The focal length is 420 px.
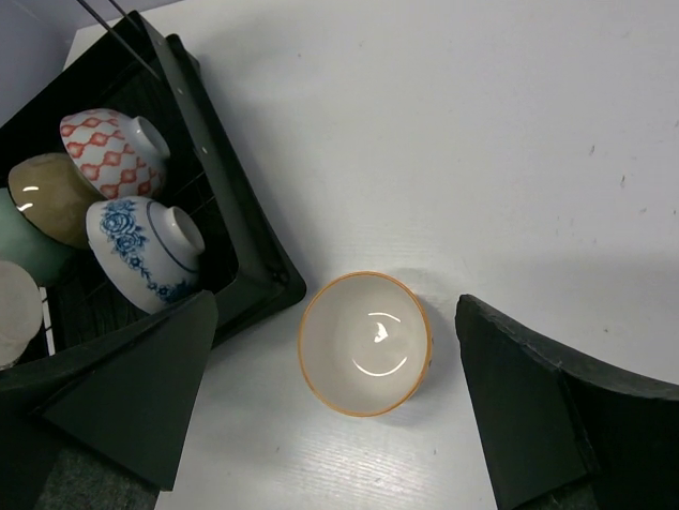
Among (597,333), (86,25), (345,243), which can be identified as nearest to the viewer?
(597,333)

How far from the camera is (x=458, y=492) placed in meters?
0.323

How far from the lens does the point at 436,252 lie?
38.2 centimetres

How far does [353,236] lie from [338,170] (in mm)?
78

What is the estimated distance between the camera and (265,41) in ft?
1.803

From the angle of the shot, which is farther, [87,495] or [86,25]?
[86,25]

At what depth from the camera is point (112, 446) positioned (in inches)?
3.47

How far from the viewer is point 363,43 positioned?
482mm

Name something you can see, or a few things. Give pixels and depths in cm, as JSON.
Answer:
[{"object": "table", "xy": [511, 125], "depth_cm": 38.5}, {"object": "bowls", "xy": [141, 249], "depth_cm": 33.7}]

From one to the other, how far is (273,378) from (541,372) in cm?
36.1

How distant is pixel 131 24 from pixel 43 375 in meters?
0.569

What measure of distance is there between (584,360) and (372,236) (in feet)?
1.077

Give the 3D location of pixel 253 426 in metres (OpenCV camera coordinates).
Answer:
(-0.084, 0.167, 0.409)

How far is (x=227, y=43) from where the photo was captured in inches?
22.77

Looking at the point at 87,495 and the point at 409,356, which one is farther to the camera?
the point at 409,356

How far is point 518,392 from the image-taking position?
0.305ft

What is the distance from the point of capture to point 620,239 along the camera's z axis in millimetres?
324

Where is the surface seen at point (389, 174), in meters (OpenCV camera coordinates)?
(0.050, -0.082, 0.423)
